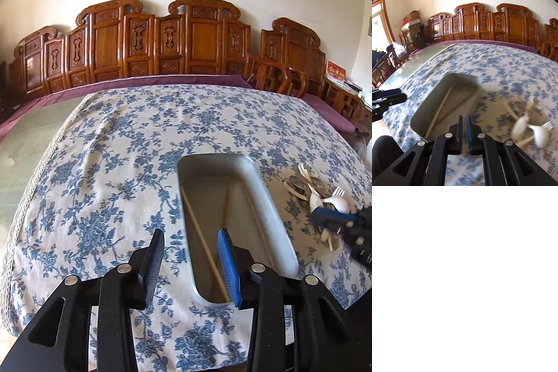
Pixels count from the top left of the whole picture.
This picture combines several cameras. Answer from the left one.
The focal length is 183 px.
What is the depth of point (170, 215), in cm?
26.8
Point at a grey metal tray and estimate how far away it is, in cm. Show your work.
Location: (269, 206)
Opposite edges: (186, 236), (274, 204)
Size in the image = √((274 − 186)² + (236 − 204)²) = 94 px
Physical size ≈ 12.8 cm
Depth = focal length × physical size / size in the image = 183 × 12.8 / 94 = 24.9 cm
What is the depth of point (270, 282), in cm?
6.8
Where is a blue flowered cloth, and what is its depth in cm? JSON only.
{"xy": [121, 171], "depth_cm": 32.0}
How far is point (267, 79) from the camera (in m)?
0.885
